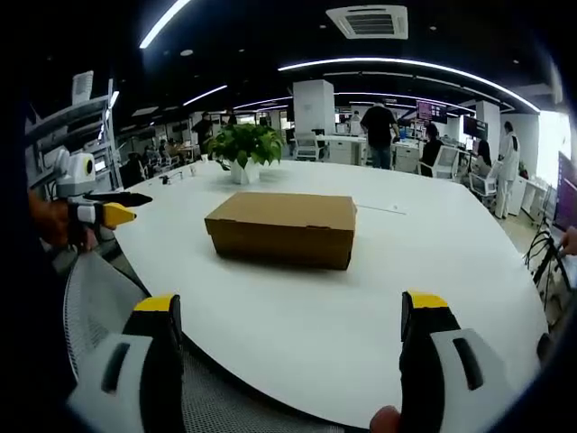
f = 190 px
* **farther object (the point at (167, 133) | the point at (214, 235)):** The point at (167, 133)
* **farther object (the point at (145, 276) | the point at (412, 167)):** The point at (412, 167)
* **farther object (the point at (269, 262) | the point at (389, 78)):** The point at (389, 78)
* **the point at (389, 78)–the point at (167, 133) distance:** 291.1 inches
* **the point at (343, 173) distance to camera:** 38.1 inches
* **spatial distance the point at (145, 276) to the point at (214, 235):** 8.1 inches
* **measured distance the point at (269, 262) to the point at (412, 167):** 121.6 inches
